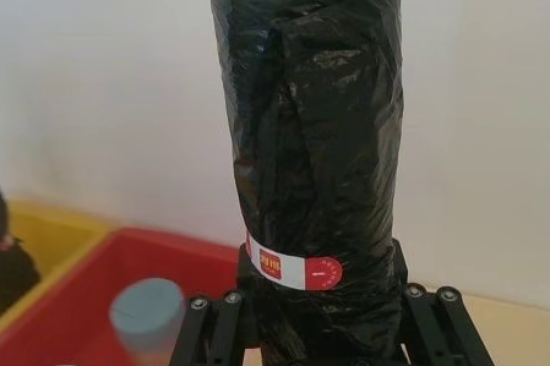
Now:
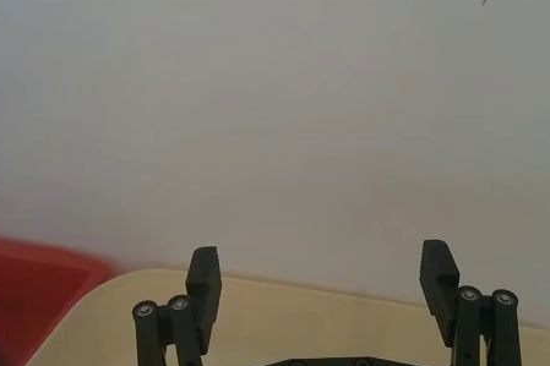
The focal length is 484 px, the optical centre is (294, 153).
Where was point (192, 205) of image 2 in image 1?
[447, 224]
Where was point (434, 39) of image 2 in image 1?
out of view
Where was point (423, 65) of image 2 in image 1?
out of view
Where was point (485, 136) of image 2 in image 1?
out of view
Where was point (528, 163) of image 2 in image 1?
out of view
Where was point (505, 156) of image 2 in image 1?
out of view
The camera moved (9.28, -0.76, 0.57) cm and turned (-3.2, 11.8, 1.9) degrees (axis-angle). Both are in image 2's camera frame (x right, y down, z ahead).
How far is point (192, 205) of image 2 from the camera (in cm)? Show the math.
Match in image 1: (447, 224)
Lens distortion: small
With the camera's turn undone = (447, 224) rotated by (3.2, -11.8, -1.9) degrees = (344, 191)
Disparity in x = 344 − 192 = 152 px
Pixels from centre = 344 − 294 = 50 px
Depth = (focal length × move right − pixels from centre × move ahead) / disparity = (484 × 9.28 − 50 × 0.57) / 152 = (4491.52 − 28.5) / 152 = 4463.02 / 152 = 29.4 cm
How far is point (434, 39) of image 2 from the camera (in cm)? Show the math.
Match in image 1: out of view, so can't triangulate
Depth ≈ 19.6 cm
